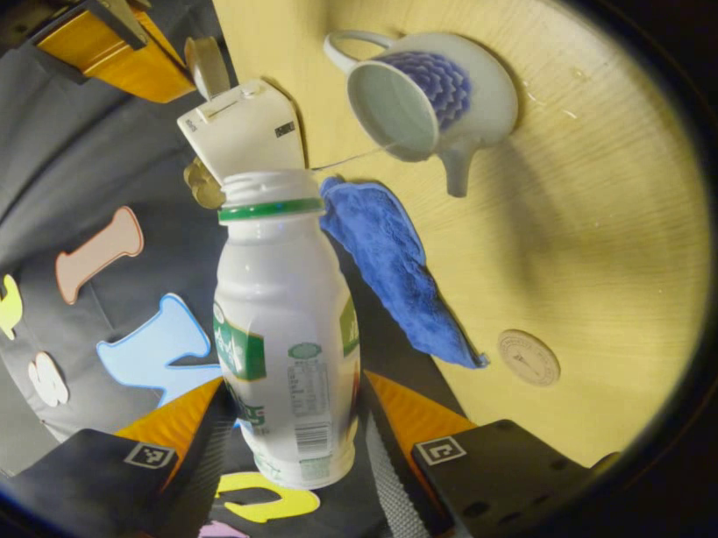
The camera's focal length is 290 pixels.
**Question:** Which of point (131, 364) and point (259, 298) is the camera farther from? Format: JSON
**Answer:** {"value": "point (131, 364)"}

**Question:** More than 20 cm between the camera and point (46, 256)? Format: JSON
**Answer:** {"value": true}

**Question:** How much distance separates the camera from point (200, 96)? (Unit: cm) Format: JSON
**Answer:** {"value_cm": 37.2}

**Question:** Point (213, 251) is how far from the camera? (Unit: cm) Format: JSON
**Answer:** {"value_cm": 47.4}

